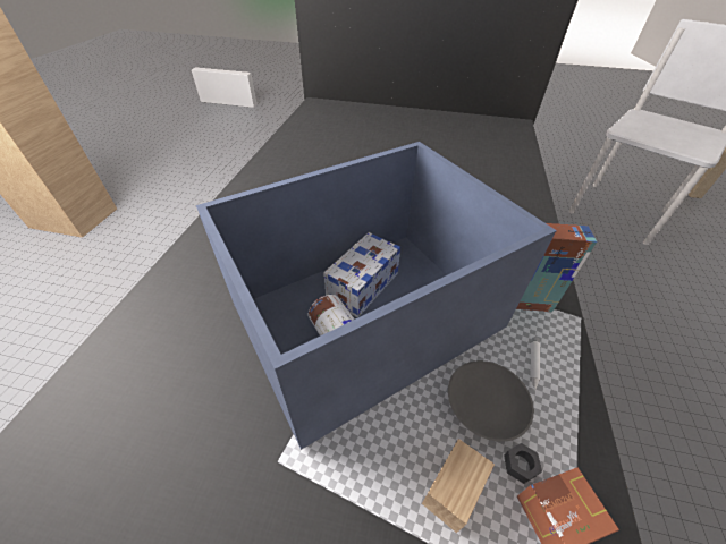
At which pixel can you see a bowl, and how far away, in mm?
(490, 400), 535 mm

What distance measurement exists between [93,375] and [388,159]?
0.60 metres

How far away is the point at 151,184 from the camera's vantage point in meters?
2.14

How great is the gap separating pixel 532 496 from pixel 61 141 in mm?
2140

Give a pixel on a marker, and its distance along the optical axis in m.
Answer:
(534, 362), 0.572 m

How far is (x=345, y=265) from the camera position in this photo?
2.064ft

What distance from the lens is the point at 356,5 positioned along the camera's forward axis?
3.763 ft

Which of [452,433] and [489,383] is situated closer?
[452,433]

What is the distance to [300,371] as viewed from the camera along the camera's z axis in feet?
1.17

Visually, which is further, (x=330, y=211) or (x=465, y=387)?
(x=330, y=211)

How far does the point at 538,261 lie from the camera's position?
20.23 inches

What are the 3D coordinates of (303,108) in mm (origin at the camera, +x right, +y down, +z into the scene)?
(-220, -605, 1315)

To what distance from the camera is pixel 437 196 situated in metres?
0.65

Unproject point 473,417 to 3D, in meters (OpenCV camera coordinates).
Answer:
(0.161, 0.212, 0.517)

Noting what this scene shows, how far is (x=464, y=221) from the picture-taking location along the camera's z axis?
0.61m

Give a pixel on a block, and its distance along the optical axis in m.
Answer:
(458, 485), 0.411 m

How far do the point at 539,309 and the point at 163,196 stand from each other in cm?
209.0

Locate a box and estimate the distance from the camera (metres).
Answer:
[363,272], 0.618 metres

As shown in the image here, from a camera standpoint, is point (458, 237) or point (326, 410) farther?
point (458, 237)

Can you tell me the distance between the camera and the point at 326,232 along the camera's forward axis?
66.1cm

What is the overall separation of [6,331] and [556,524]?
6.223 ft
